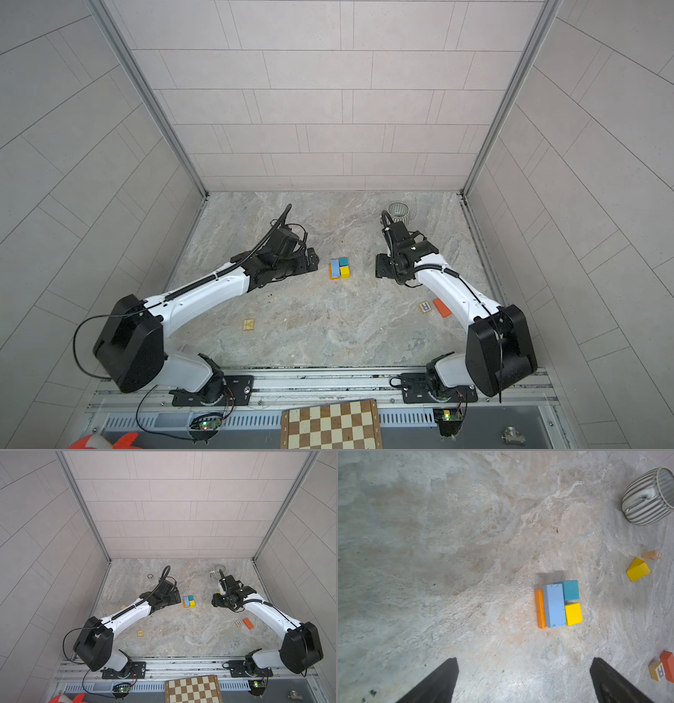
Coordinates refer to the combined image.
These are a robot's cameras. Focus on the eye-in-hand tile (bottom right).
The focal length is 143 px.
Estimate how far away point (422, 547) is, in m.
0.182
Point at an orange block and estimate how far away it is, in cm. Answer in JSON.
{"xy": [540, 608], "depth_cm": 22.5}
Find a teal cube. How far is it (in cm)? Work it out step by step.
Position in the image: (571, 590)
Edge pixels: (566, 580), (568, 600)
Span in the image = √((568 - 566)² + (600 - 580)²) = 20 px
Actual span ≈ 3.1 cm
Depth = focal length · actual span / span in the image = 143 · 3.1 / 20 = 22.2 cm
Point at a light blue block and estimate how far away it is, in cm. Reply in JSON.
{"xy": [554, 605], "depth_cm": 21.7}
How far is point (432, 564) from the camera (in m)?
0.185
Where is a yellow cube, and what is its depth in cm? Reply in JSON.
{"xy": [573, 613], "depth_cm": 23.0}
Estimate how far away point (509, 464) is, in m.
0.242
